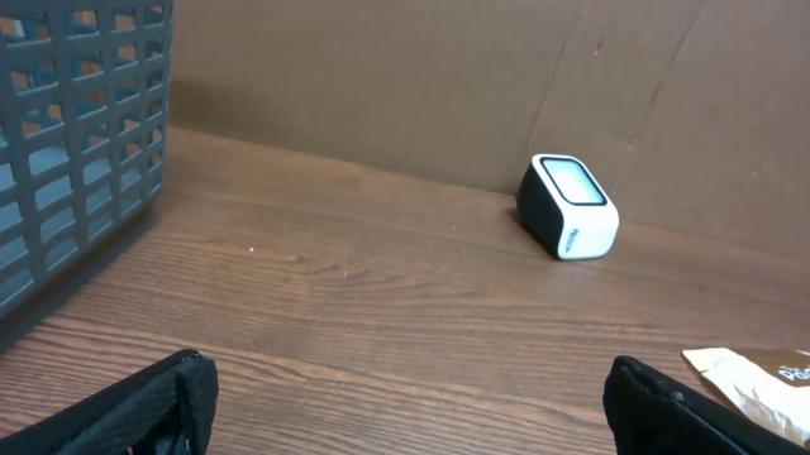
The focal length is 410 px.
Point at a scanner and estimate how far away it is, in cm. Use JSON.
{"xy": [568, 206], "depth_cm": 47.8}
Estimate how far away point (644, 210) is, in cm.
64.2
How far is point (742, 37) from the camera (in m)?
0.511
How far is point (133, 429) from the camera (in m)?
0.071
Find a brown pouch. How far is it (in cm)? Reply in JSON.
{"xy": [760, 378], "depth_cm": 33.8}
